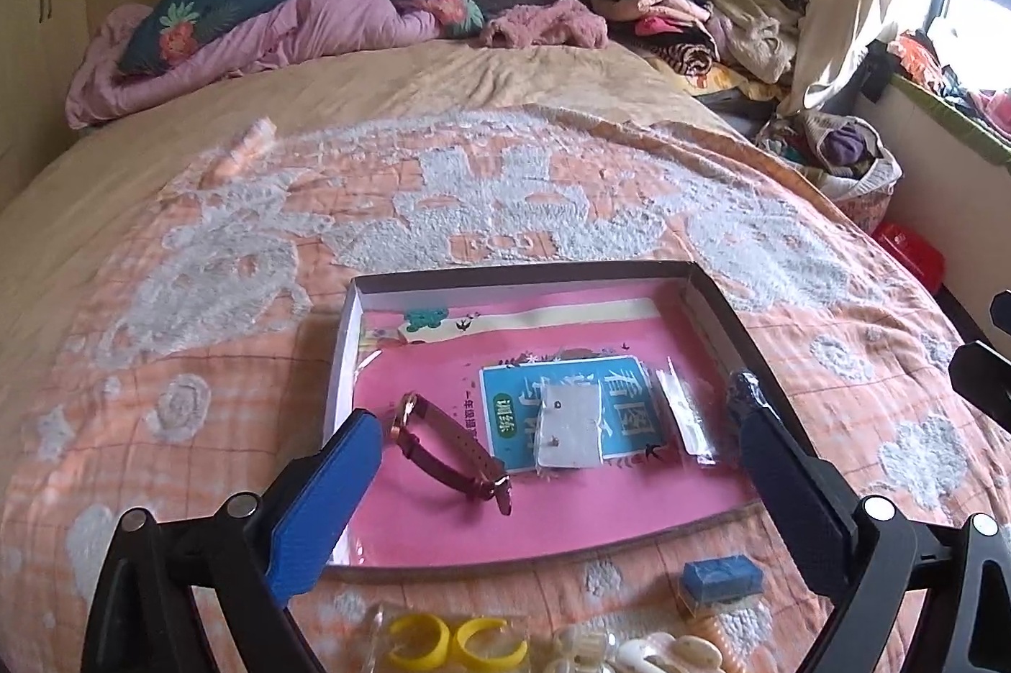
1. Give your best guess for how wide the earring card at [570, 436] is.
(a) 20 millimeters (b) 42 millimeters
b
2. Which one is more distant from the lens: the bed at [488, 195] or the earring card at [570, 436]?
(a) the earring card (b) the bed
b
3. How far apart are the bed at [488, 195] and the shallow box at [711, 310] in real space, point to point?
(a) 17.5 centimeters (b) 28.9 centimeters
b
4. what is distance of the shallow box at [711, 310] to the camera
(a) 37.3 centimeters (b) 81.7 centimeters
a
